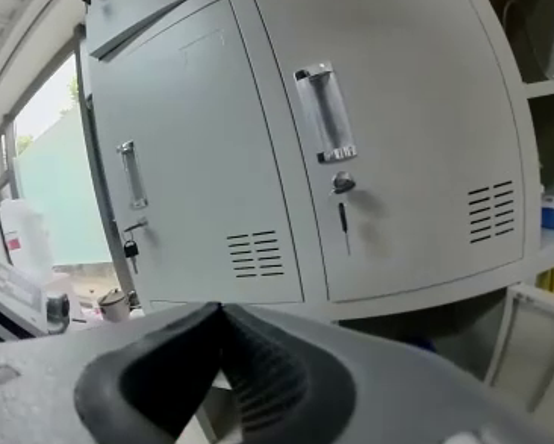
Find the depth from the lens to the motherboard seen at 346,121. no motherboard visible
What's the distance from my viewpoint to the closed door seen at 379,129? 23.4 cm
